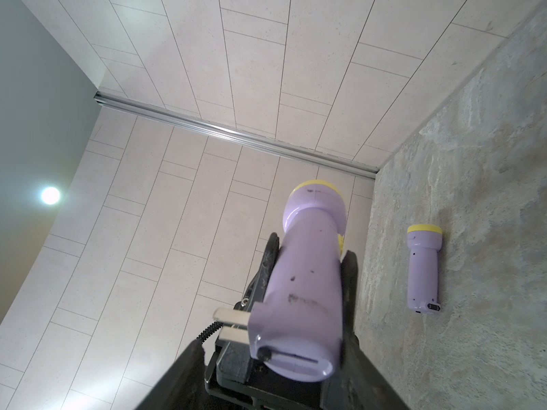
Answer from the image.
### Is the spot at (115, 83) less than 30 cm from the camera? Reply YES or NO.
NO

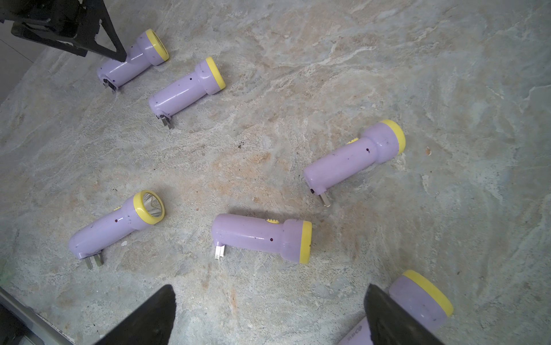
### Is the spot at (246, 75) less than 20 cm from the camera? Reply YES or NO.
NO

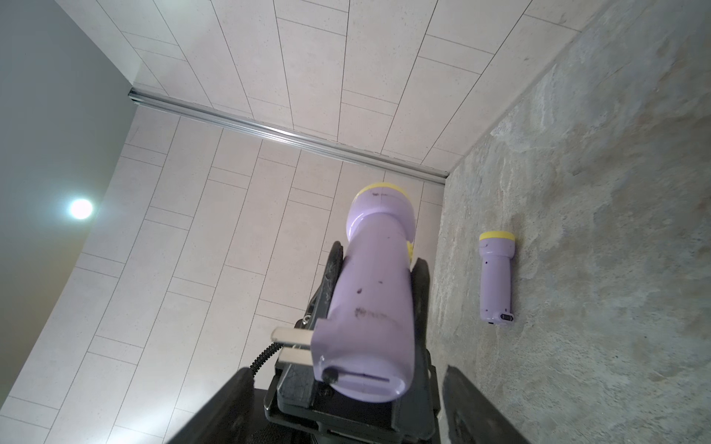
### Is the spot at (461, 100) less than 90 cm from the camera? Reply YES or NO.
YES

